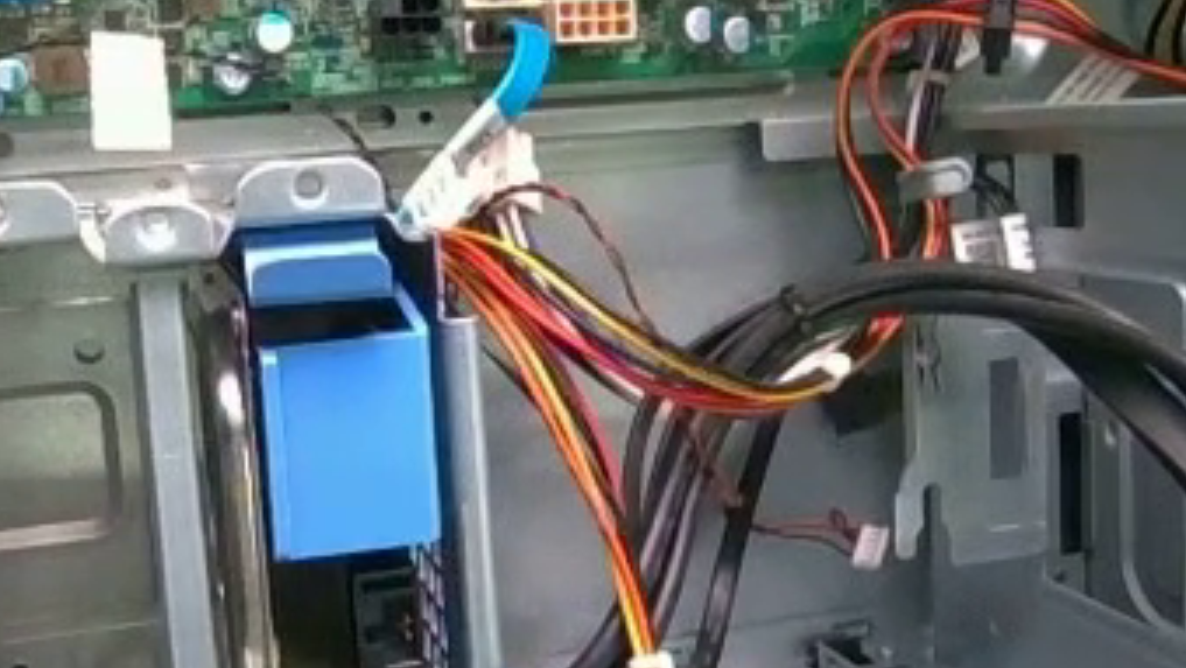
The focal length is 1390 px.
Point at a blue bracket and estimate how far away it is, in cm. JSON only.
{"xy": [341, 334], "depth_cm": 17.1}
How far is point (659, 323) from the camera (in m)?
0.34
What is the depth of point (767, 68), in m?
0.33
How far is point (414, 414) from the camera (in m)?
0.17
